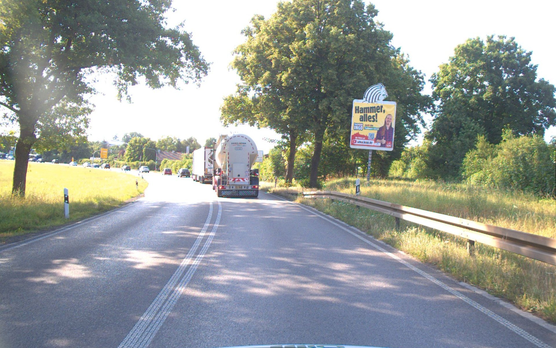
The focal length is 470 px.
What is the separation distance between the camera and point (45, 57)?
20.6 metres

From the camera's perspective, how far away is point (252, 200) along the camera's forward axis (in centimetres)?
2618

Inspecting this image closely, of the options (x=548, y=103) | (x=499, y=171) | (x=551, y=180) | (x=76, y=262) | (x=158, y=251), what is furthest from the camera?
(x=548, y=103)

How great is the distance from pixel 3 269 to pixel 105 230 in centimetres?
491

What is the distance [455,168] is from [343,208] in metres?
32.7

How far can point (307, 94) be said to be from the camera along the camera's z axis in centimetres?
2986

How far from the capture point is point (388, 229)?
1171 cm

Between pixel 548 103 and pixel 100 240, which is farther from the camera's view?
pixel 548 103

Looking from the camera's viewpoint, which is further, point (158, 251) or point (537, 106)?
point (537, 106)

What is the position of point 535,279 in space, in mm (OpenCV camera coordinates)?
(3228, 1312, 5974)

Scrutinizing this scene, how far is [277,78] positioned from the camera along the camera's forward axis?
29895 mm

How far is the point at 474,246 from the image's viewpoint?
761 cm

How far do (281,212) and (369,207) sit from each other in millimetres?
5129

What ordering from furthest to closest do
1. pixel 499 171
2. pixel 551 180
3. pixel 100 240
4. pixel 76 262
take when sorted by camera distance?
1. pixel 499 171
2. pixel 551 180
3. pixel 100 240
4. pixel 76 262

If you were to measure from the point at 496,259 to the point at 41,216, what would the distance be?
1390cm

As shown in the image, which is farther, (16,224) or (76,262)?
(16,224)

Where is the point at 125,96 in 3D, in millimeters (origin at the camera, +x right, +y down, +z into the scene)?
(-9653, -4384, 28735)

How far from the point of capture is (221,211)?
18531 millimetres

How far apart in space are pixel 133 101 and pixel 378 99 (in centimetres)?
1488

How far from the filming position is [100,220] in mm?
15046

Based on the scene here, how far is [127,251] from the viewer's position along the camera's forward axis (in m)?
9.19

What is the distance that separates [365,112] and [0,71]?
18488mm

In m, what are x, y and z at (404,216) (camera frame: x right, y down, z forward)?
(2.95, 1.04, 11.35)
